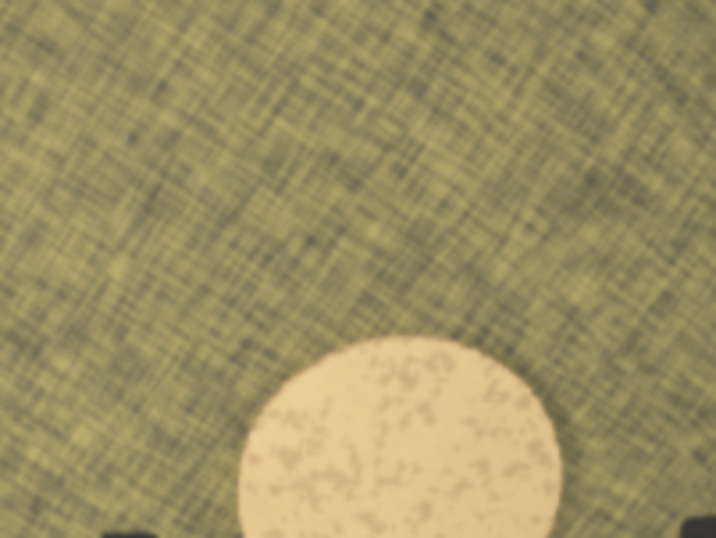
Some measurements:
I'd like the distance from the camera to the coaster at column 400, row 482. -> 25.5 cm
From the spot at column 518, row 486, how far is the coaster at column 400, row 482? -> 3.3 cm
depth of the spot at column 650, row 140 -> 24.5 cm
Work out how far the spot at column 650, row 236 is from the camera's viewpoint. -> 25.1 cm
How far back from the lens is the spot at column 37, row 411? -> 24.7 cm
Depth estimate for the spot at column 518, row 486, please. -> 25.8 cm
